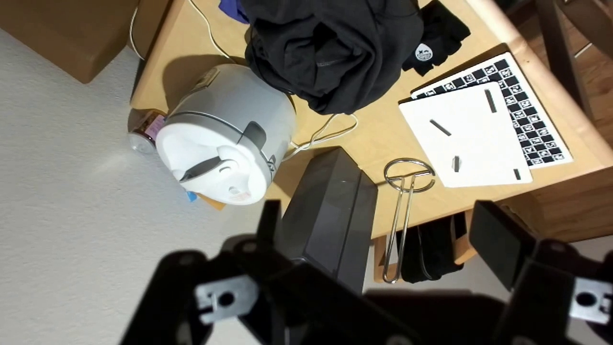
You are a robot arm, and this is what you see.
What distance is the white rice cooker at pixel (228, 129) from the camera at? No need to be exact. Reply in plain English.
Maybe 27 inches.
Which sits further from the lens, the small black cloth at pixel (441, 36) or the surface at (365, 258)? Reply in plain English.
The surface at (365, 258) is the more distant one.
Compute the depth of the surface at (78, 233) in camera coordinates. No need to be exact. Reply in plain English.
Roughly 35 inches.
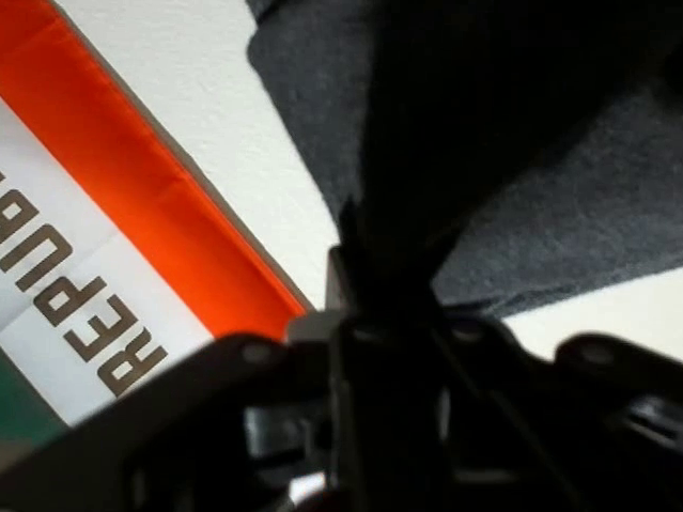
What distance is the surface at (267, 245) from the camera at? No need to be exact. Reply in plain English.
Maybe 40 inches.
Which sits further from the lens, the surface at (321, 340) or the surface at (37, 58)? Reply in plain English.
The surface at (37, 58) is the more distant one.
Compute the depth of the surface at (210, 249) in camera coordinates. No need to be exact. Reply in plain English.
Roughly 38 inches.
